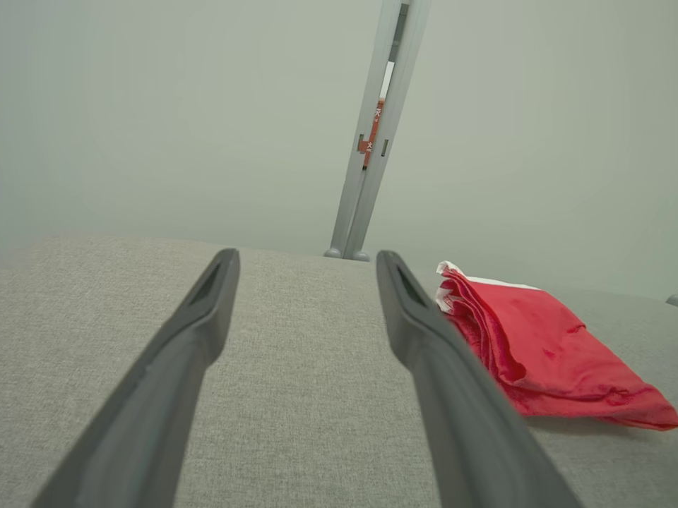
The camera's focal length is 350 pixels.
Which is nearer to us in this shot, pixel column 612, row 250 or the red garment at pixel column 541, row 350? The red garment at pixel column 541, row 350.
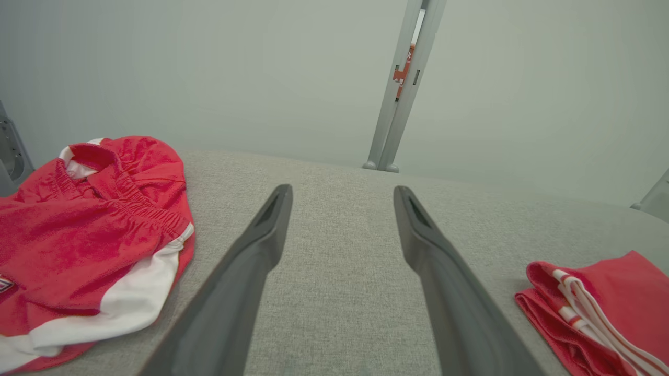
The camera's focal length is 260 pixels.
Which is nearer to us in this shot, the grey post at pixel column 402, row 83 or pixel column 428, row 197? Pixel column 428, row 197.
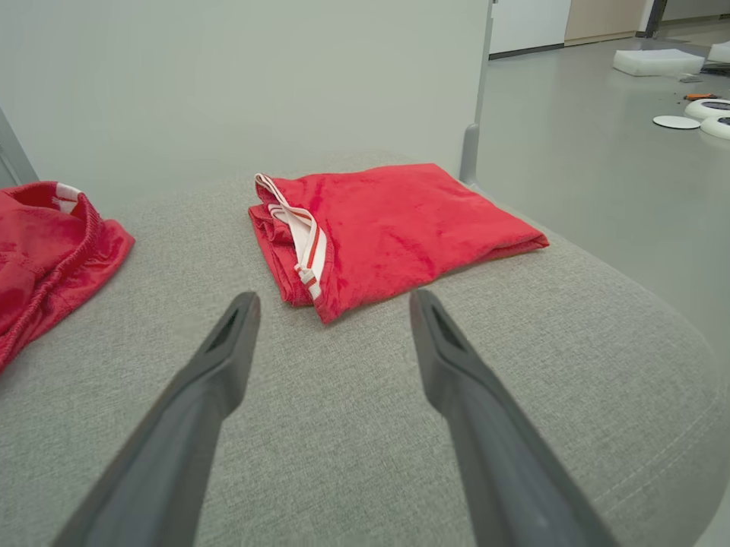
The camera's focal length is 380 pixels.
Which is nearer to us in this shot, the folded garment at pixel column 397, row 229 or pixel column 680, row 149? The folded garment at pixel column 397, row 229.
